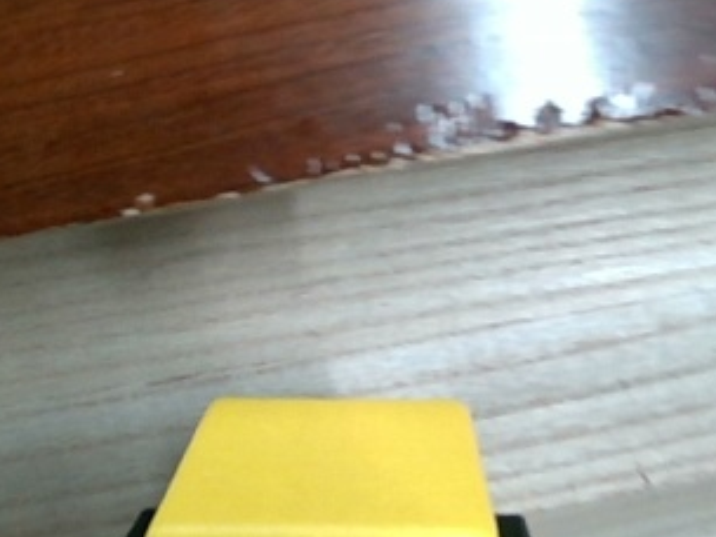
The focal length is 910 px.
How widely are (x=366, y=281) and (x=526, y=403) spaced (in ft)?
0.185

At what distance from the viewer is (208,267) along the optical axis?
24.8 centimetres

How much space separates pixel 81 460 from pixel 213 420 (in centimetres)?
10.0

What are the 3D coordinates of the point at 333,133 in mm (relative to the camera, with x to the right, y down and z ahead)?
(-4, -24, 162)

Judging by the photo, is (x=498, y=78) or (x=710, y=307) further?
(x=710, y=307)

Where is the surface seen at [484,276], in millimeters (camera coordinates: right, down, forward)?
(35, 2, 251)

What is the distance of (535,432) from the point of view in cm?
25.4

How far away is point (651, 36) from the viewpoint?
0.162 m

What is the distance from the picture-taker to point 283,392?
0.251 metres

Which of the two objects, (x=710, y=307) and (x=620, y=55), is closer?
(x=620, y=55)

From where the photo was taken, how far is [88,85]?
160mm

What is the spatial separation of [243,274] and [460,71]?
0.106 metres

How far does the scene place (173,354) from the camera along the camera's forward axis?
0.249 meters

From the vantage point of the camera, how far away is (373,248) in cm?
25.0

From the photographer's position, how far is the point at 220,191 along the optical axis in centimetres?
16.1

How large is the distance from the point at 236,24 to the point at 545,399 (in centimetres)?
14.3

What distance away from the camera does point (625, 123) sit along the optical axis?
0.545 ft

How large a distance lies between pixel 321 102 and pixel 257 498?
0.068 metres

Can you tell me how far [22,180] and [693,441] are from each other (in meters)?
0.193

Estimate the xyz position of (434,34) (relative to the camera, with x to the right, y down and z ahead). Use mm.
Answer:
(14, -42, 161)

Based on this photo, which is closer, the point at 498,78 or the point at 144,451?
the point at 498,78
